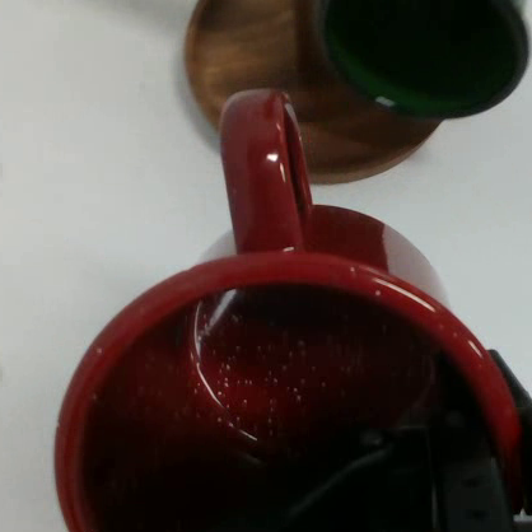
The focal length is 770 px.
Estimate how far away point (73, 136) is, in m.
0.404
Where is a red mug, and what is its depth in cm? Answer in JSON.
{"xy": [311, 334], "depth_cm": 20.8}
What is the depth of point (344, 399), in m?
0.214
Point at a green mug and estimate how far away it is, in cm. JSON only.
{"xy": [427, 57], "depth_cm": 32.4}
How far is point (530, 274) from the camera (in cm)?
39.6
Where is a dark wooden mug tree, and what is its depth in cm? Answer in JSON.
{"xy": [242, 43], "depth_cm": 40.5}
